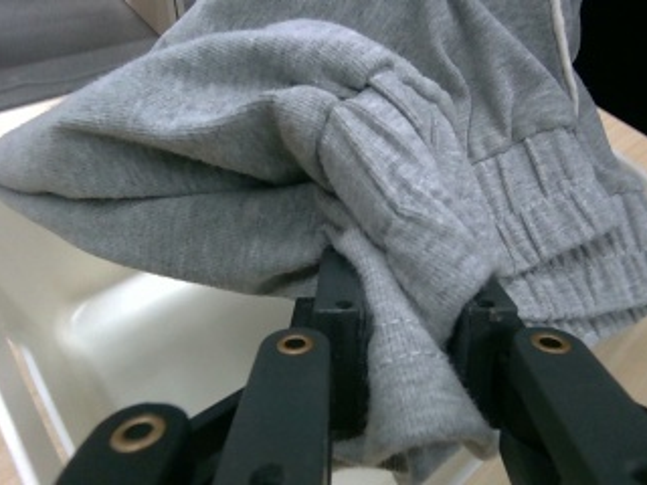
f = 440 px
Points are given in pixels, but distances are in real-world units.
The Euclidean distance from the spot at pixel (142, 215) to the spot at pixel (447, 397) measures 0.083 m.
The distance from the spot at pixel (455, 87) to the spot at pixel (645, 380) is 0.224 m.
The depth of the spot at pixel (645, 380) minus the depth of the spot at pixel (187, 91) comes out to 0.145 m.
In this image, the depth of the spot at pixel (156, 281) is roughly 0.261 m.
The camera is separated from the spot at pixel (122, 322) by 0.245 m.
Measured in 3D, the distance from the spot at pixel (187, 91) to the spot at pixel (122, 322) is 0.181 m.
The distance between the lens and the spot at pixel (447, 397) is 0.071 m.
